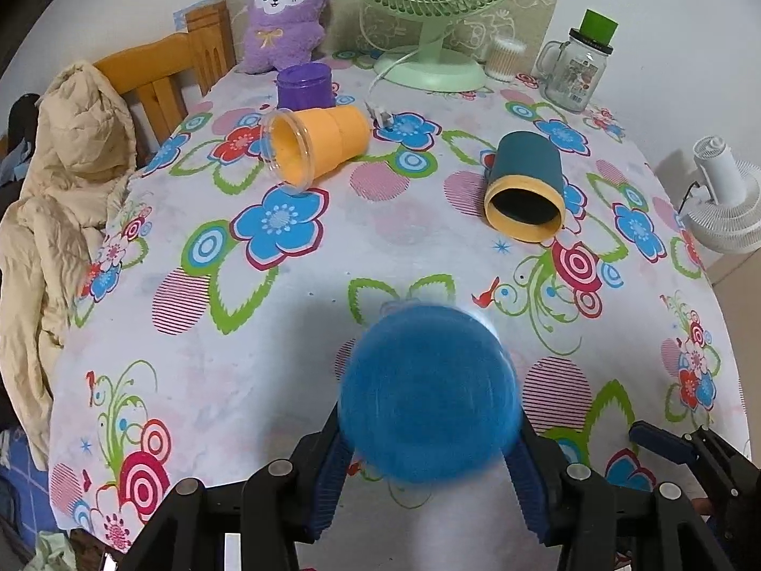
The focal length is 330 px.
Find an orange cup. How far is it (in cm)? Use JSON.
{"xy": [317, 142], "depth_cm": 21.9}
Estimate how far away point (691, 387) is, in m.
0.23
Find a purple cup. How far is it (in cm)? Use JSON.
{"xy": [304, 86], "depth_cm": 22.8}
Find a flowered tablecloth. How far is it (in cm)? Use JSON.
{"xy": [324, 278], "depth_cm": 22.8}
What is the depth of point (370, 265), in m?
0.24
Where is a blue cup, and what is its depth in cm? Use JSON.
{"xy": [427, 394], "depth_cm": 9.0}
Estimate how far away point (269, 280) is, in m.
0.22
